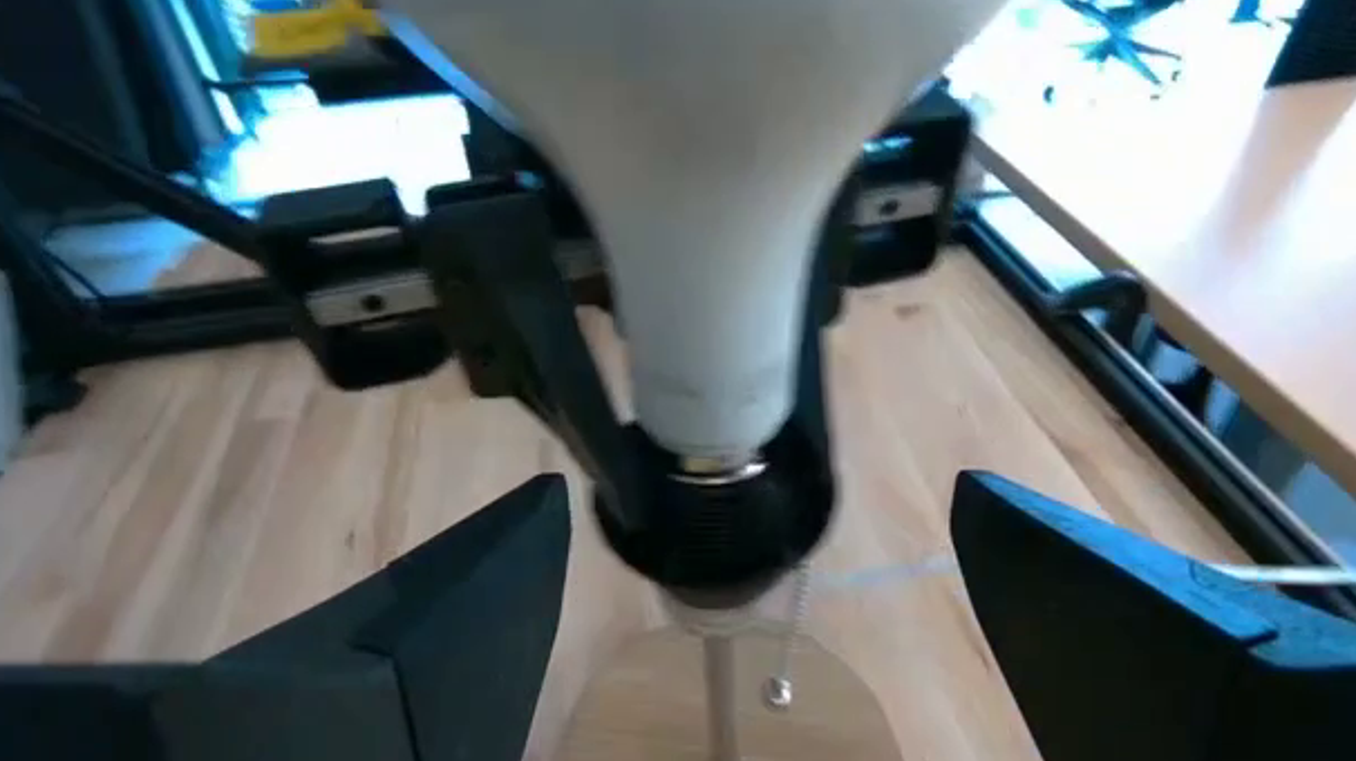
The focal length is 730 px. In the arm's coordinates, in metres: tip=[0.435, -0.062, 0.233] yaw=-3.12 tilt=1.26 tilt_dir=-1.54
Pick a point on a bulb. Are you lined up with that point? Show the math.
Bulb: at (701, 88)
Where the gripper would land, going straight down: below the image
Error right in the image ≈ -0.009 m
Error up in the image ≈ 0.017 m
Image right, in the arm's axes = (cos(yaw), sin(yaw)) = (cos(-3.12), sin(-3.12)) = (-1.000, -0.022)
Image up, in the arm's axes = (-sin(yaw), cos(yaw)) = (0.022, -1.000)
Move = error right * image right + error up * image up = -0.009 * (-1.000, -0.022) + 0.017 * (0.022, -1.000) = (0.009, -0.017) m
New position = tip + move = (0.435, -0.062) + (0.009, -0.017) = (0.444, -0.079) m
Distance to move = sqrt(0.009^2 + (-0.017)^2) = 0.019 m
Lined up (within 0.02 m)? 0.019 < 0.02, so yes
